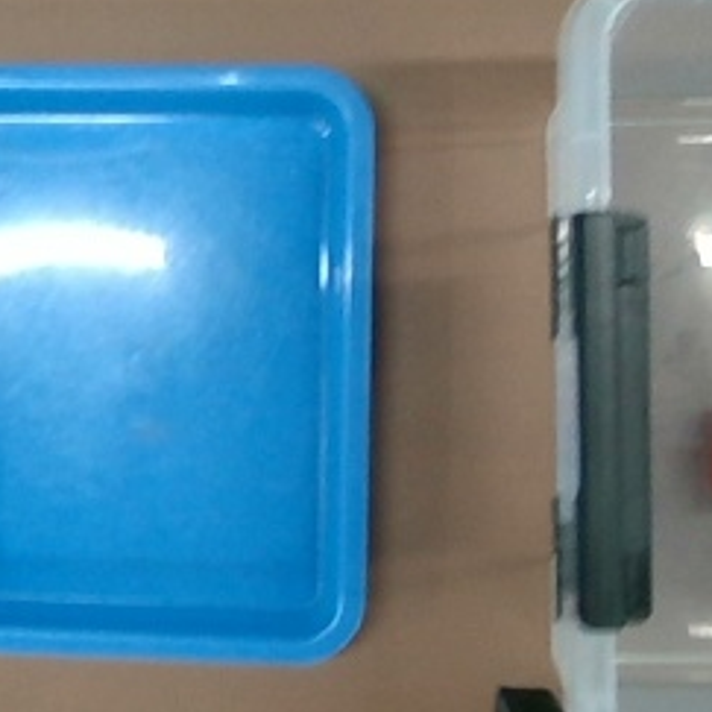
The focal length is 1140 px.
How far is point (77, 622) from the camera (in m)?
0.653
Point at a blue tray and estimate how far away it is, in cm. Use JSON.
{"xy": [139, 241], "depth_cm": 66.1}
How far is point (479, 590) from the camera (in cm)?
65.1
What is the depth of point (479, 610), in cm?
65.1
